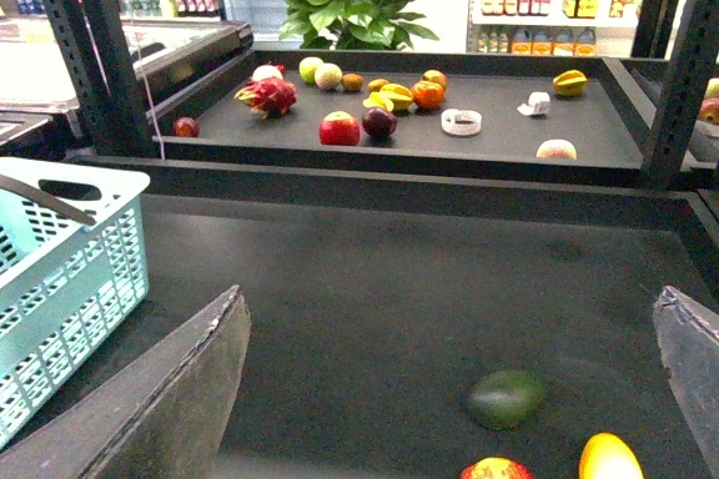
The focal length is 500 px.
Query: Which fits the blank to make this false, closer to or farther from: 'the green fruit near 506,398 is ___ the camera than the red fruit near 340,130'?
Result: Farther from.
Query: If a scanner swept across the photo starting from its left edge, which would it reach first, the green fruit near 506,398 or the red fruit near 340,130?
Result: The red fruit.
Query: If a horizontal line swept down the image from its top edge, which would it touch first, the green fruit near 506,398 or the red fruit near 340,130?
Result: The red fruit.
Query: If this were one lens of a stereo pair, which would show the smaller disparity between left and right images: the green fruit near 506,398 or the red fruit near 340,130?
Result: The red fruit.
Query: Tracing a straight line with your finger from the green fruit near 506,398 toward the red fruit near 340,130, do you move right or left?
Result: Left.
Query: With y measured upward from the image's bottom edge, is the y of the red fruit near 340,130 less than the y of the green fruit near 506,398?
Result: No.
